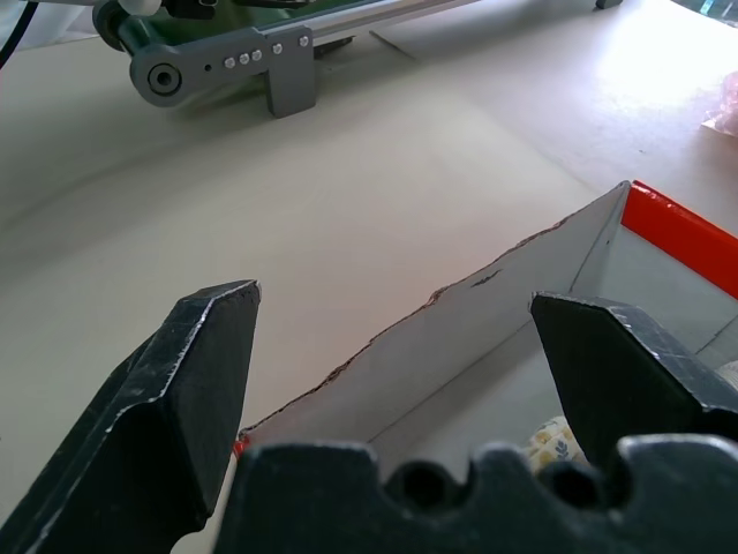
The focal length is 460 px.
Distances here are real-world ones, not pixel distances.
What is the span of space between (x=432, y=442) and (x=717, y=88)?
16.78 inches

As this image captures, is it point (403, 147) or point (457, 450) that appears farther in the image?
point (403, 147)

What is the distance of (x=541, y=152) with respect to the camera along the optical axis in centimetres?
33.0

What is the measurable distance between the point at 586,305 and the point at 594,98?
37.8cm

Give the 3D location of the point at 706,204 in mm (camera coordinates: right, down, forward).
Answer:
(223, -47, 296)

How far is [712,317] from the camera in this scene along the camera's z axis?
19.5 centimetres

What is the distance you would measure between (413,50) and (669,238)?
0.32 metres

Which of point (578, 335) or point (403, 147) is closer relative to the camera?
point (578, 335)

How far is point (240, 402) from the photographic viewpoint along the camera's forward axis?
0.09 meters

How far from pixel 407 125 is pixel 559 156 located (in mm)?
115

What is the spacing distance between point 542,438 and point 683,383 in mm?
122

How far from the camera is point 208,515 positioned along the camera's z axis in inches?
2.59

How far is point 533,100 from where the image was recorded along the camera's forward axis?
379 mm

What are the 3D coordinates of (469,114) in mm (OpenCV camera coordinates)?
(84, -129, 364)

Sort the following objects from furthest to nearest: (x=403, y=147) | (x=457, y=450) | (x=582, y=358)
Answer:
(x=403, y=147), (x=457, y=450), (x=582, y=358)

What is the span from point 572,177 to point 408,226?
128mm

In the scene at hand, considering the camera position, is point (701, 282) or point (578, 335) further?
point (701, 282)

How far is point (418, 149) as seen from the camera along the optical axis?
0.33 m

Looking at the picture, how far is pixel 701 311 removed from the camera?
197 millimetres

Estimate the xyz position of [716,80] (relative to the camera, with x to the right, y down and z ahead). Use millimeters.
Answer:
(319, -178, 413)

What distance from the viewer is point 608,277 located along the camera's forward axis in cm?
22.8

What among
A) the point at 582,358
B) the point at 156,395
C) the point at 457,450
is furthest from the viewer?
the point at 457,450

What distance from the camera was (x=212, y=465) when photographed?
0.07 metres
